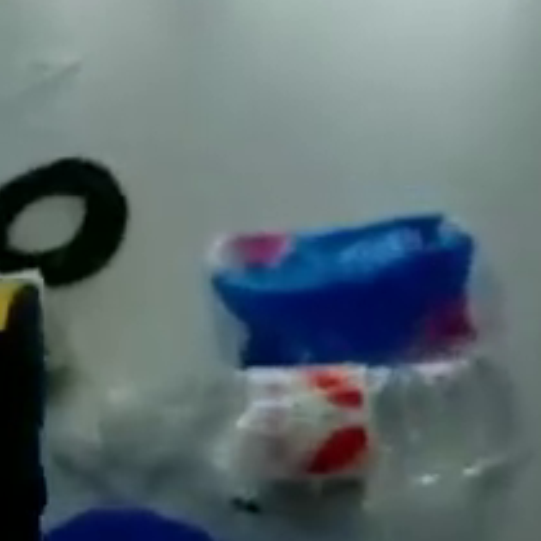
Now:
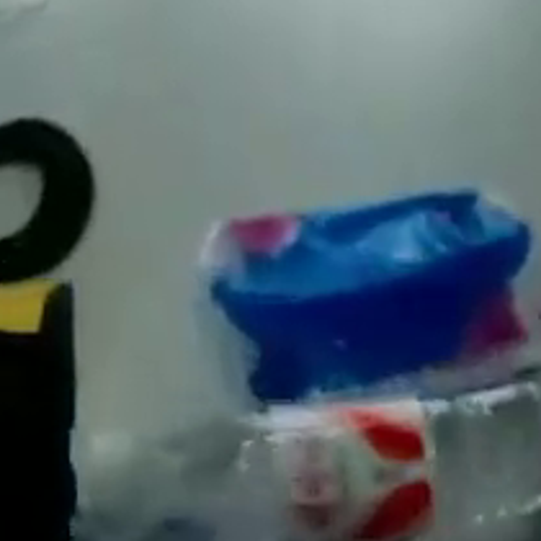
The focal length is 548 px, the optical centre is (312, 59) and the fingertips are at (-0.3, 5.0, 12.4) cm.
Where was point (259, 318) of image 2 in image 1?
[250, 306]
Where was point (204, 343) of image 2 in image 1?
[209, 330]
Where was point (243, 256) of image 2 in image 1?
[244, 262]
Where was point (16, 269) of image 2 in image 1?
[62, 274]
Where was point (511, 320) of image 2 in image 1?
[462, 317]
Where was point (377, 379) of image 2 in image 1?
[342, 359]
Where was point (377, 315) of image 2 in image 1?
[344, 307]
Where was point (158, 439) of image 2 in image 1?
[163, 393]
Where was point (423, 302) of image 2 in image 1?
[382, 299]
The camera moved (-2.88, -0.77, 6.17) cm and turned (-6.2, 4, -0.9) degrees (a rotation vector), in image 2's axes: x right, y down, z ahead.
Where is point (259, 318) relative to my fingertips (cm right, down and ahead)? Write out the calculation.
Match in image 1: (250, 306)
Lens distortion: noticeable, but triangulation still works here
Corrected for the turn = (250, 306) rotated by (6.2, -4, 0.9) degrees = (211, 239)
Shift in y = 239 - 318 = -79 px
Pixels from centre = 239 - 59 = 180 px
Depth = (focal length * move down - pixels from centre * move ahead) / shift = (548 * (-0.77) - 180 * 6.17) / (-79) = (-421.96 - 1110.6) / (-79) = -1532.56 / (-79) = 19.4 cm
Right of the camera ≈ -2.1 cm
Down from the camera ≈ 10.0 cm
Offset = (right, down, depth) - fingertips = (-2.1, 10.0, 19.4) - (-0.3, 5.0, 12.4) = (-1.8, 5.0, 7.0) cm
Would the fingertips close on that exact spot? no
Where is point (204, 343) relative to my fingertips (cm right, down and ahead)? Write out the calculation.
Match in image 1: (209, 330)
Lens distortion: noticeable, but triangulation still works here
Corrected for the turn = (209, 330) rotated by (6.2, -4, 0.9) degrees = (171, 261)
Shift in y = 261 - 343 = -82 px
Pixels from centre = 261 - 59 = 202 px
Depth = (focal length * move down - pixels from centre * move ahead) / shift = (548 * (-0.77) - 202 * 6.17) / (-82) = (-421.96 - 1246.34) / (-82) = -1668.3 / (-82) = 20.3 cm
Right of the camera ≈ -4.5 cm
Down from the camera ≈ 11.8 cm
Offset = (right, down, depth) - fingertips = (-4.5, 11.8, 20.3) - (-0.3, 5.0, 12.4) = (-4.2, 6.8, 7.9) cm
Would the fingertips close on that exact spot? no
